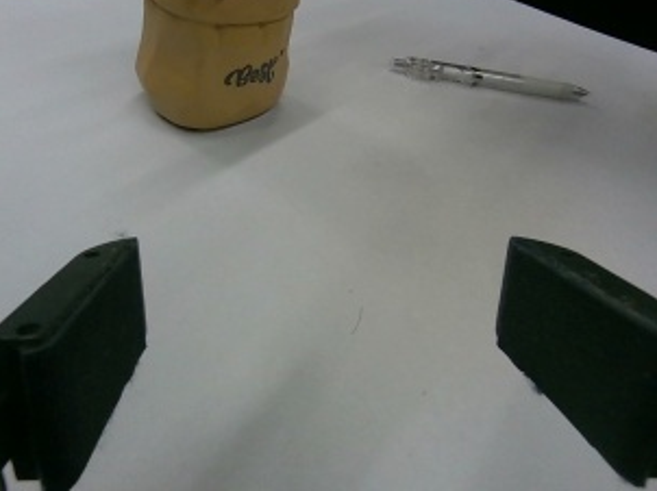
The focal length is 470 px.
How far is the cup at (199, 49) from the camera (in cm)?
24.8
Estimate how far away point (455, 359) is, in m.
0.180
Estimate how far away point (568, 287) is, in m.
0.079
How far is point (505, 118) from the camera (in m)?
0.319
